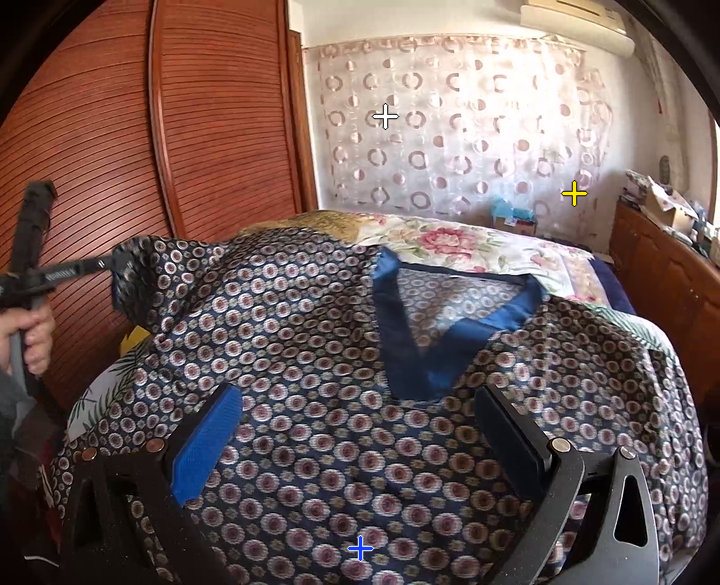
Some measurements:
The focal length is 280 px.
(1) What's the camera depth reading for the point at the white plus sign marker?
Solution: About 171.1 centimetres.
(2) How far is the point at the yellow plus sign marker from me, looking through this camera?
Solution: Looks like 140.2 centimetres.
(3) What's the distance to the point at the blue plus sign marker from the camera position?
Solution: That's 12.8 centimetres.
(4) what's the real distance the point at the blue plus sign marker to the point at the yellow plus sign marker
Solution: Best guess: 218.0 centimetres.
